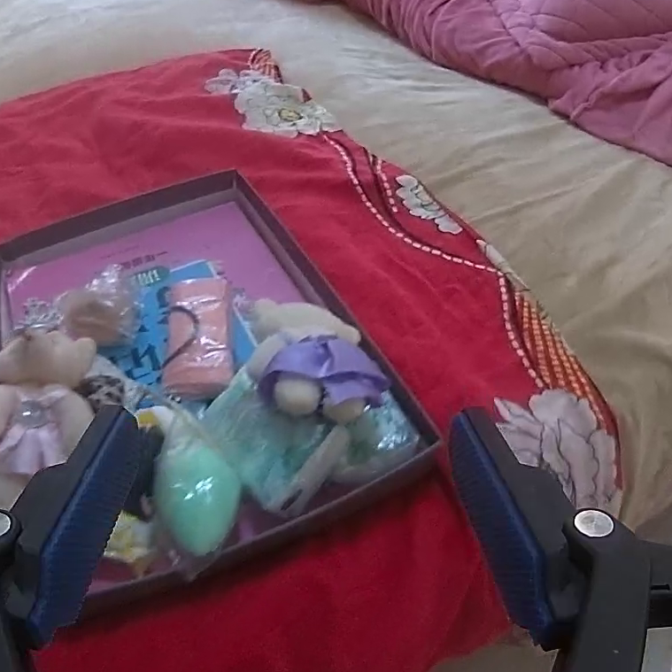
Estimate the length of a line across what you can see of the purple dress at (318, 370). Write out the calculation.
True size ~ 5.5 cm
Edge pixels: (265, 370), (381, 372)
Apparent size = sqrt((381 - 265)**2 + (372 - 370)**2) = 116 px
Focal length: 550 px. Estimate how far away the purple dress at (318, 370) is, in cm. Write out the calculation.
Distance from the camera = focal length * true size / apparent size = 550 * 5.5 / 116 = 26.1 cm
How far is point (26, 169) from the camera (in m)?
0.559
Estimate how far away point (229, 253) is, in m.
0.430
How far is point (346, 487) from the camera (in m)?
0.261
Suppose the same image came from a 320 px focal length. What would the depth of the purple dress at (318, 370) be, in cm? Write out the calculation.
Distance from the camera = focal length * true size / apparent size = 320 * 5.5 / 116 = 15.2 cm
